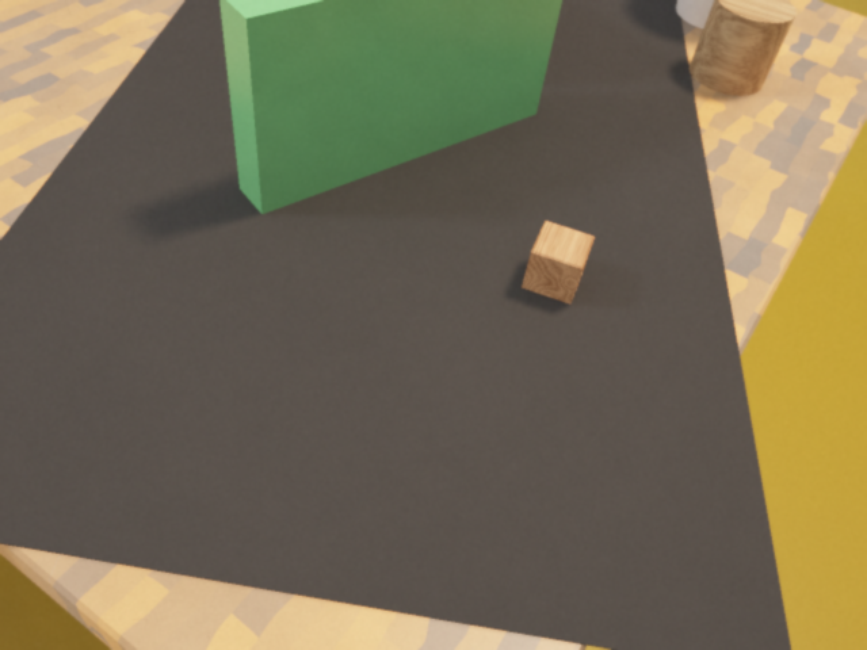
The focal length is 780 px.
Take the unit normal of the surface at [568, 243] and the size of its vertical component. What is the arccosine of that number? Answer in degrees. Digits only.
0
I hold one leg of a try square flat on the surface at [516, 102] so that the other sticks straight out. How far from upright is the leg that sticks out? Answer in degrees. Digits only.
90
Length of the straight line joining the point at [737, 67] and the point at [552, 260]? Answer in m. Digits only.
0.269
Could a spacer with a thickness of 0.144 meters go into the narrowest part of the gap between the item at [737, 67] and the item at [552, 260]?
Yes.
